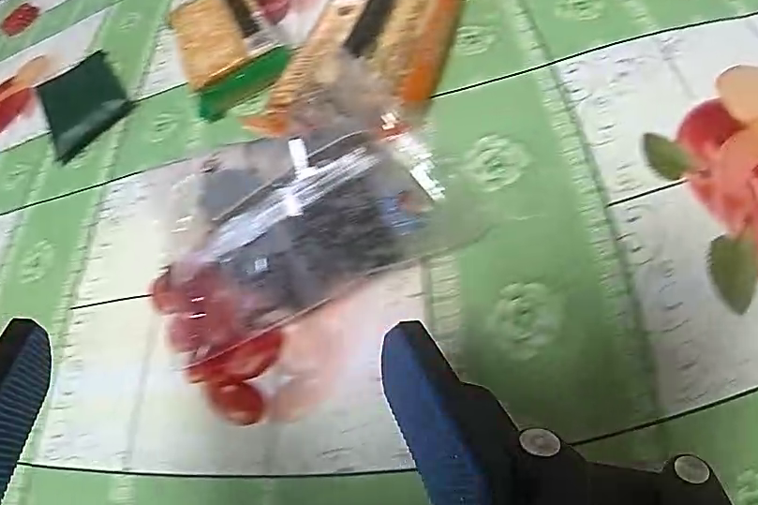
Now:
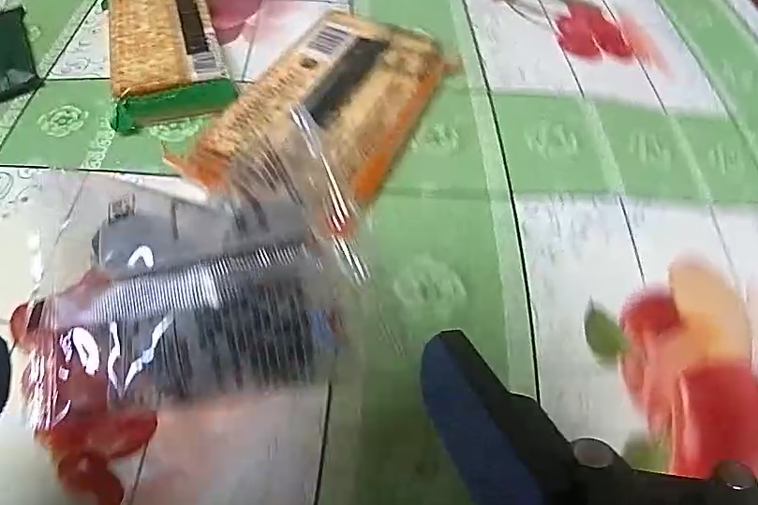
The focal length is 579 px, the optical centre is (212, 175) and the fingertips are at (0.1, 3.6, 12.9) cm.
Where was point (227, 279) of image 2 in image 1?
[305, 192]
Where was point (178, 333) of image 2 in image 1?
[276, 250]
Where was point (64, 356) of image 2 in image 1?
[193, 304]
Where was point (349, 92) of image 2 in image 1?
[383, 21]
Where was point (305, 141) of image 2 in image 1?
[350, 71]
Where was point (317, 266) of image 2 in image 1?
[375, 160]
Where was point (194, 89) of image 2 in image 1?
[256, 64]
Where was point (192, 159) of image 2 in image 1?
[264, 118]
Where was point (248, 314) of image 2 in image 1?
[329, 216]
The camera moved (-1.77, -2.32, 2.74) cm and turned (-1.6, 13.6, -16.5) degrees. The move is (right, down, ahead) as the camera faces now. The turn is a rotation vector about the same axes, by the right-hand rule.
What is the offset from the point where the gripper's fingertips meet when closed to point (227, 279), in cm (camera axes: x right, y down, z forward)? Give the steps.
In image 1: (305, 192)
Lens distortion: small
With the camera's turn undone = (305, 192) rotated by (1.6, -13.6, 16.5) degrees = (162, 182)
Parallax in y = 182 − 279 = -97 px
Pixels from centre = 182 − 175 = 7 px
Depth = (focal length × move down − pixels from centre × move ahead) / parallax = (579 × (-2.32) − 7 × 2.74) / (-97) = (-1343.28 − 19.18) / (-97) = -1362.46 / (-97) = 14.0 cm
Right of the camera = (x − centre x) × depth / focal length = (227 − 212) × 14.0 / 579 = 0.4 cm
Down from the camera = (y − centre y) × depth / focal length = (279 − 175) × 14.0 / 579 = 2.5 cm
From the fingertips = (right, down, depth) − fingertips = (0.4, 2.5, 14.0) − (0.1, 3.6, 12.9) = (0.3, -1.1, 1.1) cm
Between the fingers? maybe
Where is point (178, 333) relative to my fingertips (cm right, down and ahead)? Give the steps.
In image 1: (276, 250)
Lens distortion: small
With the camera's turn undone = (276, 250) rotated by (1.6, -13.6, 16.5) degrees = (118, 230)
Parallax in y = 230 − 333 = -103 px
Pixels from centre = 230 − 175 = 55 px
Depth = (focal length × move down − pixels from centre × move ahead) / parallax = (579 × (-2.32) − 55 × 2.74) / (-103) = (-1343.28 − 150.7) / (-103) = -1493.98 / (-103) = 14.5 cm
Right of the camera = (x − centre x) × depth / focal length = (178 − 212) × 14.5 / 579 = -0.9 cm
Down from the camera = (y − centre y) × depth / focal length = (333 − 175) × 14.5 / 579 = 4.0 cm
From the fingertips = (right, down, depth) − fingertips = (-0.9, 4.0, 14.5) − (0.1, 3.6, 12.9) = (-1.0, 0.4, 1.6) cm
Between the fingers? maybe
